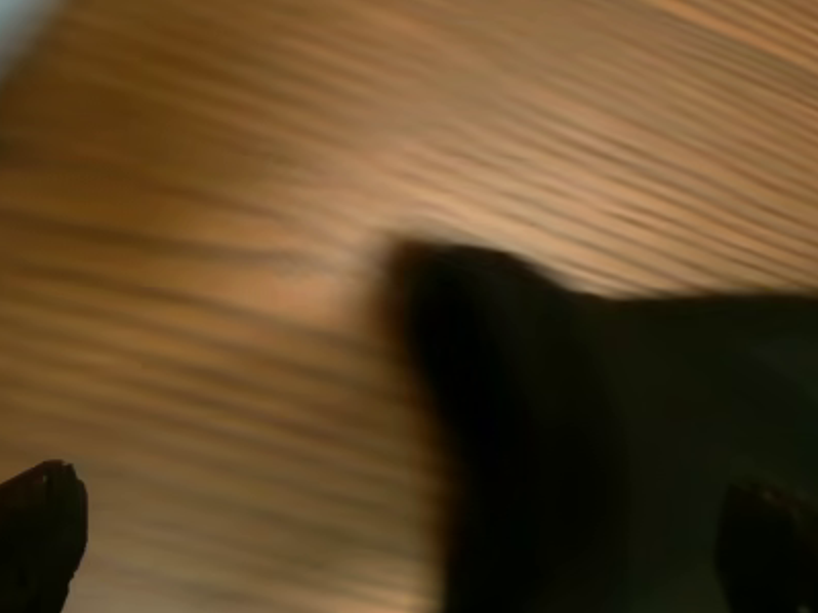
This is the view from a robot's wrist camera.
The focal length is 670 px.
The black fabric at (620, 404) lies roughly 9.6 cm from the fingertips.
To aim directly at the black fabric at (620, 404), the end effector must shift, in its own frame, down.
